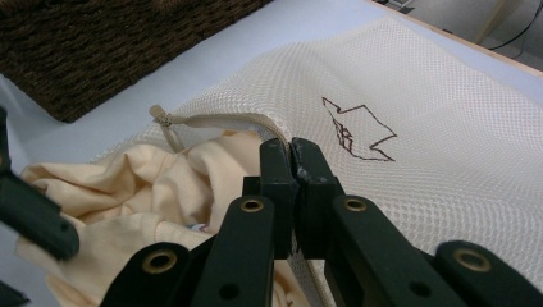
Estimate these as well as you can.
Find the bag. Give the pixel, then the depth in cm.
column 434, row 82, 29.4 centimeters
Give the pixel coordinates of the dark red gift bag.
This image doesn't seem to have a dark red gift bag in it.
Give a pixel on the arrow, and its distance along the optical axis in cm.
column 357, row 128, 26.7 centimeters
